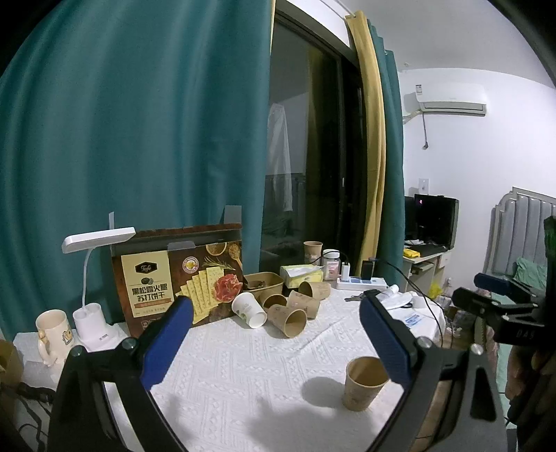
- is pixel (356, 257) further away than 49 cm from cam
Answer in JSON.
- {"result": true}
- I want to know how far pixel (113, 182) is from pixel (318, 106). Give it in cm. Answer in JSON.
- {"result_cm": 141.1}
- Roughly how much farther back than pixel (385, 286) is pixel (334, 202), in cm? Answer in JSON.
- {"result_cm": 61.4}
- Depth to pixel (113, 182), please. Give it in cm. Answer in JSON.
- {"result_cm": 40.4}
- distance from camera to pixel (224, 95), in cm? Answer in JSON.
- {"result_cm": 52.0}
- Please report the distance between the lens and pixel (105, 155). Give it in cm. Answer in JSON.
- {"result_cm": 37.2}
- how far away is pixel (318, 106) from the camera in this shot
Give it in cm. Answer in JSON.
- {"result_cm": 131.4}
